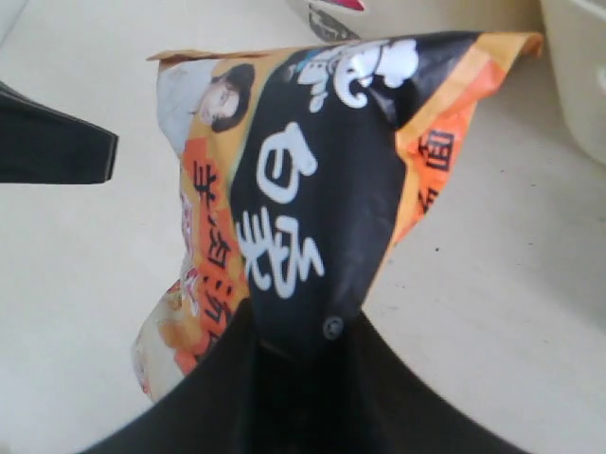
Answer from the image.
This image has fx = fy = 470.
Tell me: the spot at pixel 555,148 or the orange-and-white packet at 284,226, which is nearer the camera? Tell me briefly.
The orange-and-white packet at 284,226 sits closer.
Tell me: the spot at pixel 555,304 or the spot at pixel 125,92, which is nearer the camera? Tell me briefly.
The spot at pixel 555,304 sits closer.
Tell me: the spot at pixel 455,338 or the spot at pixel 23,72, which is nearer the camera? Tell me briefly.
The spot at pixel 455,338 sits closer.
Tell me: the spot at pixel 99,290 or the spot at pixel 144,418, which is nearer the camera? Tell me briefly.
The spot at pixel 144,418 sits closer.
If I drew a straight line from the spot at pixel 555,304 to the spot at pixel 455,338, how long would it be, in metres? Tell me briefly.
Roughly 0.05 meters.
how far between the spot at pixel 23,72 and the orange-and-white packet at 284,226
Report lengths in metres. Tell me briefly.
Close to 0.68 meters.
